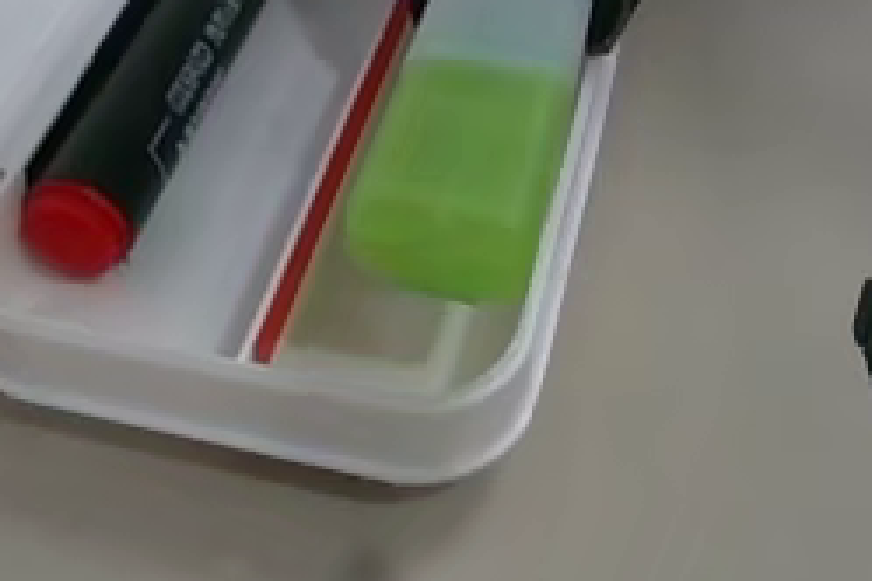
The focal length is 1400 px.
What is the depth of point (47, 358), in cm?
18.8
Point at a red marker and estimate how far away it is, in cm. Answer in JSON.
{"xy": [92, 194], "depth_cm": 19.4}
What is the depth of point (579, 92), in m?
0.209
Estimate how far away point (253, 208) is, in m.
0.225
